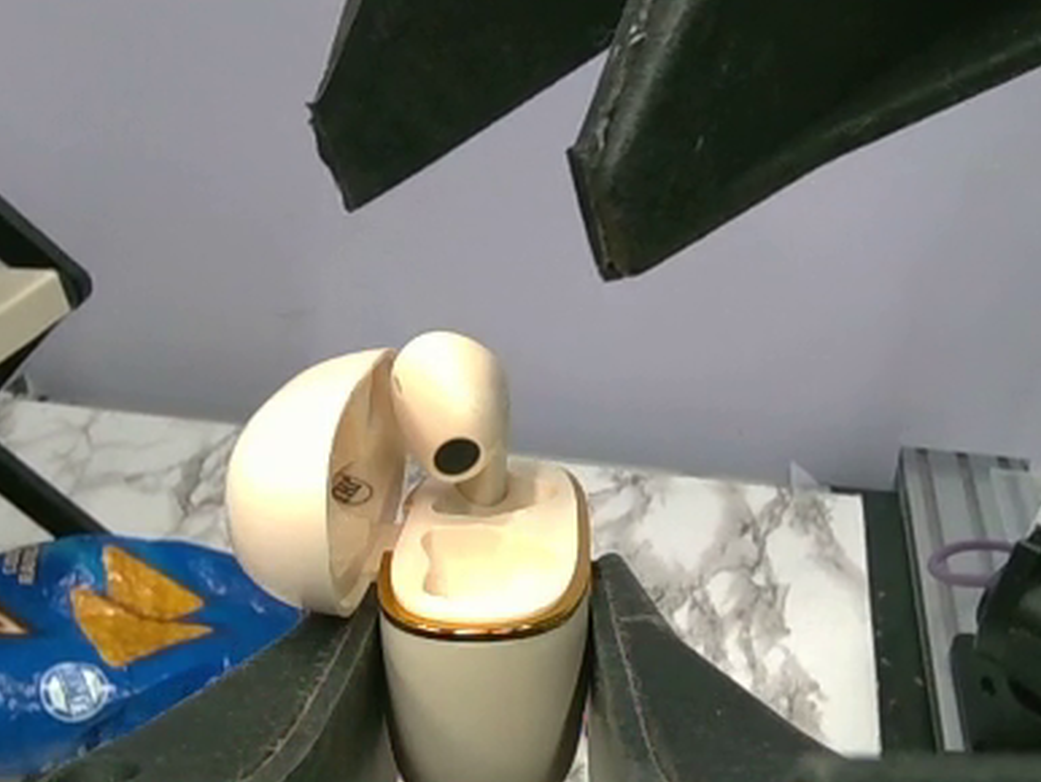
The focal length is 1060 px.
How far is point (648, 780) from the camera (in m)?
0.073
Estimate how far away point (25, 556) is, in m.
0.564
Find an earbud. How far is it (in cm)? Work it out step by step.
Position in the image: (446, 378)
Edges: (450, 333), (450, 481)
Size in the image = 481 - 333 = 148 px
True size ≈ 1.8 cm
Depth = focal length · true size / size in the image = 1060 · 1.8 / 148 = 12.9 cm
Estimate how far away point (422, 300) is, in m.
0.808
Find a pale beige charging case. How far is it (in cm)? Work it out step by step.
Position in the image: (484, 583)
Edges: (298, 375), (576, 747)
Size in the image = √((576 - 298)² + (747 - 375)²) = 464 px
True size ≈ 5.1 cm
Depth = focal length · true size / size in the image = 1060 · 5.1 / 464 = 11.7 cm
